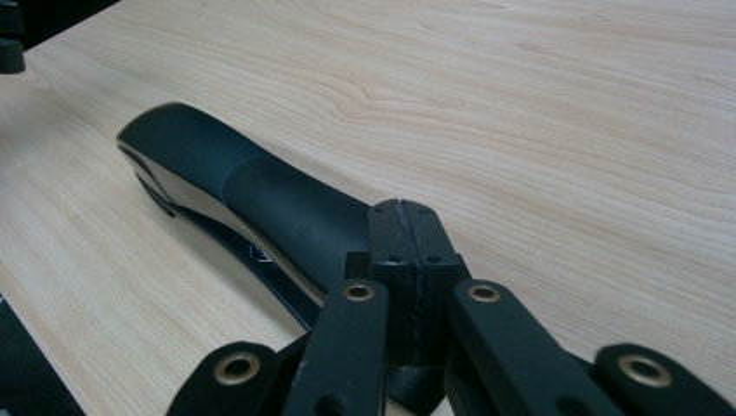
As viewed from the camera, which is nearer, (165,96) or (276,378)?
(276,378)

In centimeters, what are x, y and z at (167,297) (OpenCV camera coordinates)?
(-11.1, 5.0, 20.9)

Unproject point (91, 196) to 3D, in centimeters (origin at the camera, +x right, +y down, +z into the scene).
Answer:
(-20.1, -0.8, 27.2)

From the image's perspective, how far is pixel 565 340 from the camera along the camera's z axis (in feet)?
0.530

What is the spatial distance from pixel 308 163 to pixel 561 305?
171 mm

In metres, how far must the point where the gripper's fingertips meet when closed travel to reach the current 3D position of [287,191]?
0.073

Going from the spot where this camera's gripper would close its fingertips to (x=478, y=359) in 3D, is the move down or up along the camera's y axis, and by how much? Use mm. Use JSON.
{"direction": "down", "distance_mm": 17}

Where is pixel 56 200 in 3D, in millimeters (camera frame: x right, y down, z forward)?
(-229, -5, 276)

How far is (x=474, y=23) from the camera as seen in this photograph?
1.082ft

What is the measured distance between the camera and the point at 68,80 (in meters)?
0.393

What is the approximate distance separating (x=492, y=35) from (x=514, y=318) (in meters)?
0.311

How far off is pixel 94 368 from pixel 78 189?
0.151 m

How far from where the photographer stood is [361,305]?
65 millimetres

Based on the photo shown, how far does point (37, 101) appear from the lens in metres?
0.375

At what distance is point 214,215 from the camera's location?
196 mm

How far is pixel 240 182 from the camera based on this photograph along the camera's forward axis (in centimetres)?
17.6

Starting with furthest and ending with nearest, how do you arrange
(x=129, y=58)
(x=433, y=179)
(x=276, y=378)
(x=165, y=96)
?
(x=129, y=58) > (x=165, y=96) > (x=433, y=179) > (x=276, y=378)

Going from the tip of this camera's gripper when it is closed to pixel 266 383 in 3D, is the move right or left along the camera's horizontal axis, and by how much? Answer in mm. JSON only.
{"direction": "left", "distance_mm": 23}

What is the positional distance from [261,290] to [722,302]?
8.38 inches

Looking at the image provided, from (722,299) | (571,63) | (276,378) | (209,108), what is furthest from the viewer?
(209,108)

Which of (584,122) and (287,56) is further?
(287,56)

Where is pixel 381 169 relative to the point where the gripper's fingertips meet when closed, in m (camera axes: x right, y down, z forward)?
(0.000, -0.031, 0.129)

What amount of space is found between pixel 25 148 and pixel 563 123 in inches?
16.95

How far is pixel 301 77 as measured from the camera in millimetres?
323

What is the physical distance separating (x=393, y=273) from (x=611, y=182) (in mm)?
186

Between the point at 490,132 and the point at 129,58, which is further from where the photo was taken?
the point at 129,58

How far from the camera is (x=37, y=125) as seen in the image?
1.133 ft
